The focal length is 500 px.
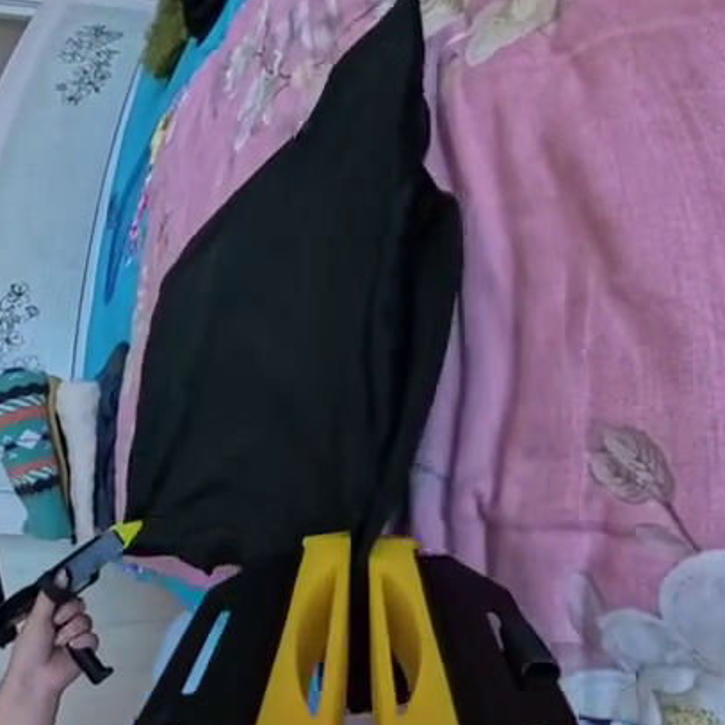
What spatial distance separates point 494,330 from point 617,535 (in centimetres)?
10.1

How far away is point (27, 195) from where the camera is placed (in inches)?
56.75

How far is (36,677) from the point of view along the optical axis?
355mm

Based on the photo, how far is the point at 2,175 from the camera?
4.657 feet

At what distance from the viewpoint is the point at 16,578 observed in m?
1.22

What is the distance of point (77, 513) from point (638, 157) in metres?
1.05

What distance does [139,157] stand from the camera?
4.434ft

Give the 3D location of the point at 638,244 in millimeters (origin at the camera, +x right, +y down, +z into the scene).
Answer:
(94, -47, 163)

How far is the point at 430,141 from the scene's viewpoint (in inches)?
10.80

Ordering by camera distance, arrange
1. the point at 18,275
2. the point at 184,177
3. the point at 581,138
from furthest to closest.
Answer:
the point at 18,275, the point at 184,177, the point at 581,138

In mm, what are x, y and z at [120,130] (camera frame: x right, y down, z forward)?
(-824, -880, 1647)

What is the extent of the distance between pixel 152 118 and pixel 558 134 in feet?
4.78

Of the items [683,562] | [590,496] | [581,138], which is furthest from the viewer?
[581,138]

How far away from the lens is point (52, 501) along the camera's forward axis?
2.779 feet

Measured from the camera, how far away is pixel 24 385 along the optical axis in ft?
2.83

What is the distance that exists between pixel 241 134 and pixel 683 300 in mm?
558

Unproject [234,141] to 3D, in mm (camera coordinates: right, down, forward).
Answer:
(-150, -277, 598)

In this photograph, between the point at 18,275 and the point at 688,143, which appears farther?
the point at 18,275

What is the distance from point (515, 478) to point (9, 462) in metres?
1.00

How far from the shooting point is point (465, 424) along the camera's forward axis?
0.711 feet

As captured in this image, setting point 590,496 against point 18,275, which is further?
point 18,275

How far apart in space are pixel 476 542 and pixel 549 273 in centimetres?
11.5
